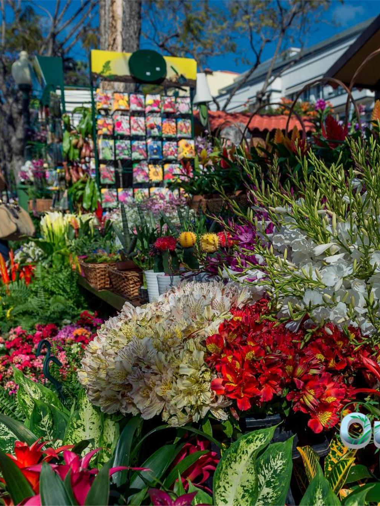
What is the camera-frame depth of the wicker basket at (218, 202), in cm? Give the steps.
Edge pixels: (188, 205), (248, 200)
Physical size parallel to the image plane ≈ 37.2 cm
Size in the image = sqrt((248 - 188)^2 + (205 - 200)^2) = 60 px
Focal length ≈ 490 px
Distance = focal length * physical size / size in the image = 490 * 37.2 / 60 = 303.8 cm
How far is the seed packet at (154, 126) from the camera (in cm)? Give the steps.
Edge pixels: (153, 113), (153, 136)
Physical size parallel to the image plane ≈ 33.2 cm
Size in the image = 136 - 113 = 23 px
Distance = focal length * physical size / size in the image = 490 * 33.2 / 23 = 707.3 cm
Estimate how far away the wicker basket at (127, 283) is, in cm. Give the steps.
Edge pixels: (130, 269), (130, 301)
Physical size parallel to the image plane ≈ 18.5 cm
Size in the image = 301 - 269 = 32 px
Distance = focal length * physical size / size in the image = 490 * 18.5 / 32 = 283.3 cm
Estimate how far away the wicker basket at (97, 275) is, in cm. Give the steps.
Edge pixels: (79, 259), (111, 288)
Physical size parallel to the image plane ≈ 29.7 cm
Size in the image = sqrt((111 - 79)^2 + (288 - 259)^2) = 43 px
Distance = focal length * physical size / size in the image = 490 * 29.7 / 43 = 338.4 cm
